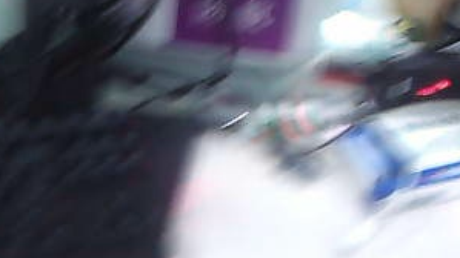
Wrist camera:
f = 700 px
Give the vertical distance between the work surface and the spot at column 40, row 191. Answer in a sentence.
Relative to the work surface, the height of the spot at column 40, row 191 is 4.9 centimeters.
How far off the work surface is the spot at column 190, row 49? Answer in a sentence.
Relative to the work surface, the height of the spot at column 190, row 49 is 7.7 centimeters.
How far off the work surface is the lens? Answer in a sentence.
The lens's height over the work surface is 37.6 centimeters.
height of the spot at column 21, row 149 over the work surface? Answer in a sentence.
Measured up from the work surface, the spot at column 21, row 149 is at 5.4 centimeters.
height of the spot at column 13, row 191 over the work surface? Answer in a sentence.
The spot at column 13, row 191 is 4.9 centimeters above the work surface.
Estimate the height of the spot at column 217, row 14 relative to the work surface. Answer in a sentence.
Measured up from the work surface, the spot at column 217, row 14 is at 11.3 centimeters.
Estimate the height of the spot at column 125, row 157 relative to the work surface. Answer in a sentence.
Relative to the work surface, the height of the spot at column 125, row 157 is 5.2 centimeters.
